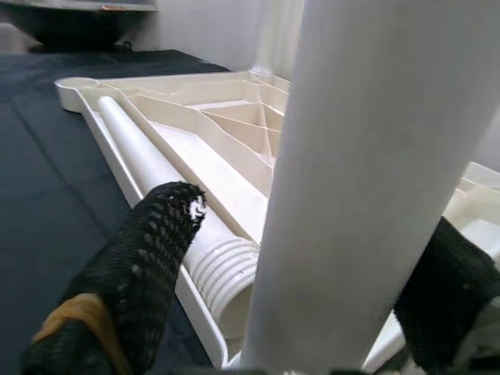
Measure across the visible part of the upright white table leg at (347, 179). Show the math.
Actual span: about 3.5 cm
Edges: (275, 166), (450, 198)
Apparent span = sqrt((450 - 275)^2 + (198 - 166)^2) = 178 px
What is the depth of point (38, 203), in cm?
25.7
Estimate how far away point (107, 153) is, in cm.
31.6
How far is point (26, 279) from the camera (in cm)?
19.5
